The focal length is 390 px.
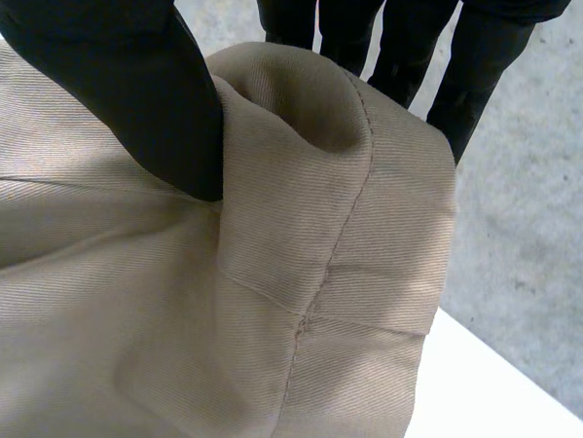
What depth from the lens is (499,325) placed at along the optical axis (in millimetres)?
583

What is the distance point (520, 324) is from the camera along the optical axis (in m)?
0.570

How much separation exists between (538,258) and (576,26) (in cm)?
30.9

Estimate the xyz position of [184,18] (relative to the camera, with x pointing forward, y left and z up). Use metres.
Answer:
(0.752, 0.213, 0.399)

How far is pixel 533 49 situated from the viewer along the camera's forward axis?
50.4 centimetres

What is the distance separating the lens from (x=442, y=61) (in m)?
0.556

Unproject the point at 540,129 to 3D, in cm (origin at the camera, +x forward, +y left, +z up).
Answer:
(51.7, -34.2, 12.2)

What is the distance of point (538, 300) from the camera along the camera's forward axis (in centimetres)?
55.3

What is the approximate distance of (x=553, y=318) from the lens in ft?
1.801

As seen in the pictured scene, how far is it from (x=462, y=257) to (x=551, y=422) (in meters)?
0.240

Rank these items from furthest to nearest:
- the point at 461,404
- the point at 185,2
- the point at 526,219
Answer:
the point at 185,2 → the point at 526,219 → the point at 461,404

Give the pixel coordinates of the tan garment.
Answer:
(308, 265)

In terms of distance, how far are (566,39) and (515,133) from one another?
0.423ft

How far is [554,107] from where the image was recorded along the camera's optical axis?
1.659ft

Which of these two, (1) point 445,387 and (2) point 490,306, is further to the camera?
(2) point 490,306

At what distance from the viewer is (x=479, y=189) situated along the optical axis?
0.564 meters

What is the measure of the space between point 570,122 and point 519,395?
0.375 metres

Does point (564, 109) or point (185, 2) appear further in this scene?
point (185, 2)
